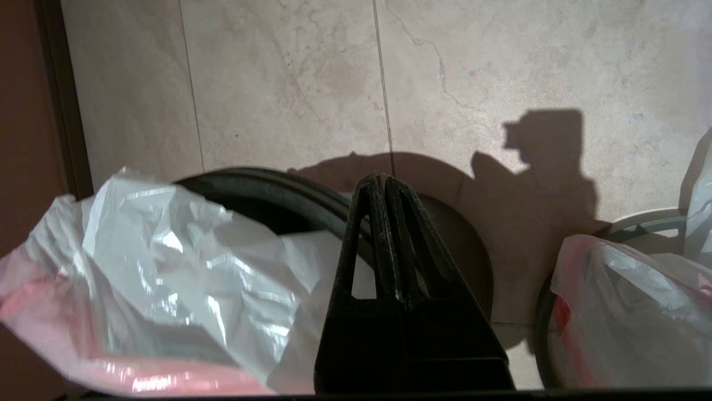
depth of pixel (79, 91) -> Looks like 66 cm.
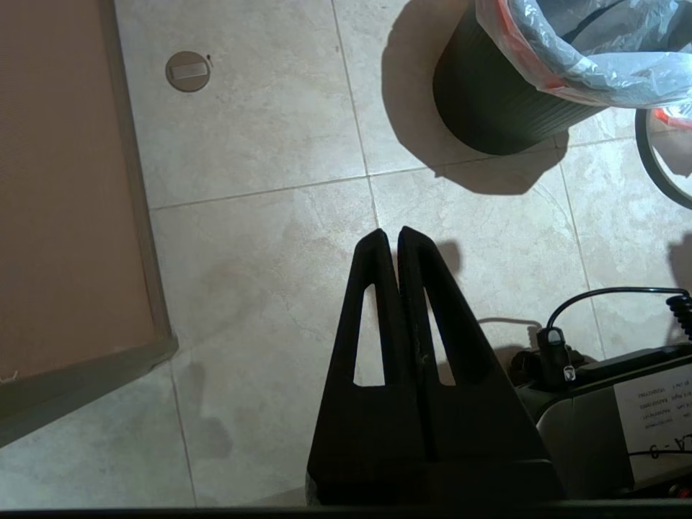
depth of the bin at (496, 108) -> Looks like 58 cm.
